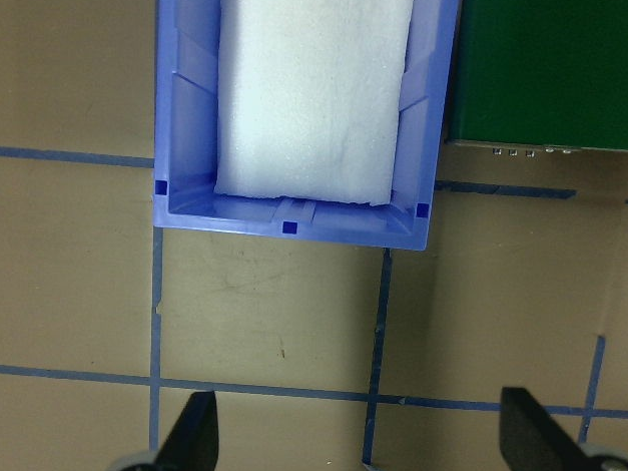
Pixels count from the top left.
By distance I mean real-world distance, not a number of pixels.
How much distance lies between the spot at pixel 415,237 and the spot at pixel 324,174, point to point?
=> 130 millimeters
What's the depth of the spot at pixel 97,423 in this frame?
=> 519 millimeters
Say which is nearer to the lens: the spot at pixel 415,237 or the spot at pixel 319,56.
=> the spot at pixel 415,237
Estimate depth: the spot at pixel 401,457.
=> 521 millimeters
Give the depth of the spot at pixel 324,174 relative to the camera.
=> 436 millimeters
